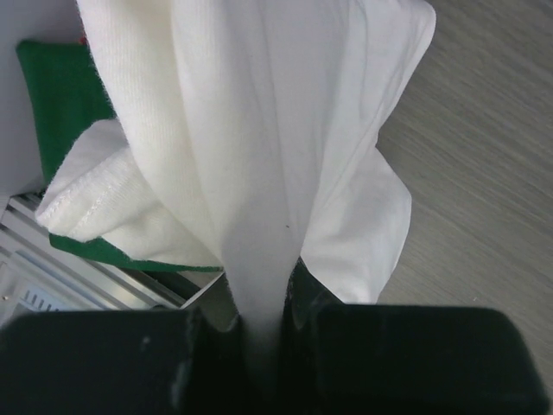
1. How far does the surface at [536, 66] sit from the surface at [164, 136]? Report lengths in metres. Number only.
0.346
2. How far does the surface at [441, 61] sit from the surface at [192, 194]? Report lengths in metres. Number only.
0.295
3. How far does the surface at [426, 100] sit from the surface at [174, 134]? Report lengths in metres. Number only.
0.285
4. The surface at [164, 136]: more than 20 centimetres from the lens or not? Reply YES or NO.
NO
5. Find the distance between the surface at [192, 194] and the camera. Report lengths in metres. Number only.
0.116
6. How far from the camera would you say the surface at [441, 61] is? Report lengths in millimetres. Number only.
309
